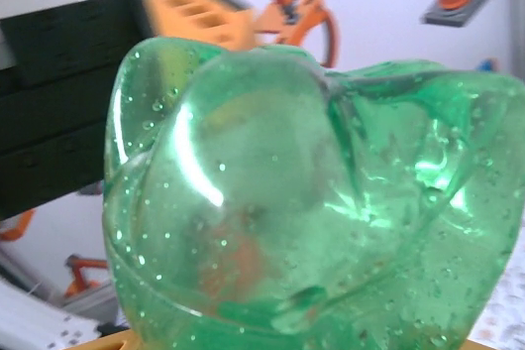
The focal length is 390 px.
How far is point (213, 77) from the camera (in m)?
0.06
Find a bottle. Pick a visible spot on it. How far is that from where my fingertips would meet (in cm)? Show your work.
Where the fingertips would meet: at (271, 345), depth ≈ 9.4 cm
Bottle: at (318, 224), depth ≈ 5.9 cm
Ahead = object depth - fingertip depth = 5.9 - 9.4 = -3.5 cm
Right of the fingertips ≈ 0.7 cm
Down from the fingertips ≈ -3.1 cm
Distance = √(ahead² + right² + down²) = √((-3.5)² + 0.7² + (-3.1)²) = 4.7 cm
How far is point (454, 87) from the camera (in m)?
0.06
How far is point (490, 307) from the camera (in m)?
0.47
